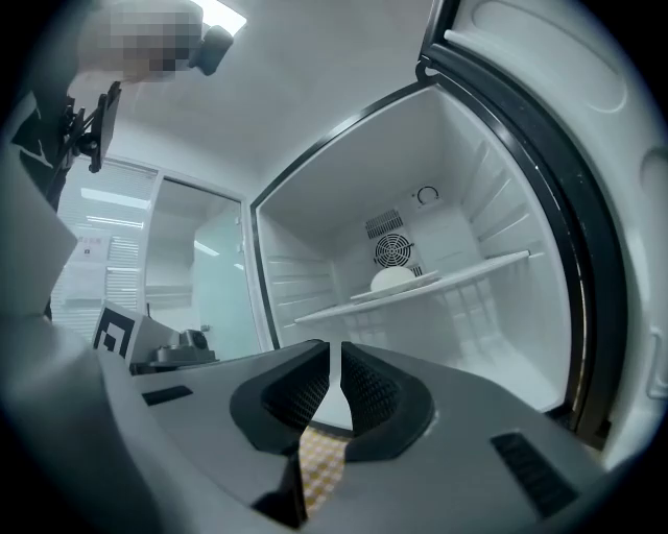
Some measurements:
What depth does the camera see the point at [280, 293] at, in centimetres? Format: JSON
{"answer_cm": 27.6}
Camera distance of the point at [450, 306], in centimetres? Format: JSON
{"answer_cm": 28.0}
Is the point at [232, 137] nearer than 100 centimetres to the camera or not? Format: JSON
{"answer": false}
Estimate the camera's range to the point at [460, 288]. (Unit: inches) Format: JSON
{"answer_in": 10.6}
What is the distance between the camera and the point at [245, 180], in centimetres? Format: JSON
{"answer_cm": 166.6}
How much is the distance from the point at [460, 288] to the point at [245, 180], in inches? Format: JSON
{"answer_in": 87.7}
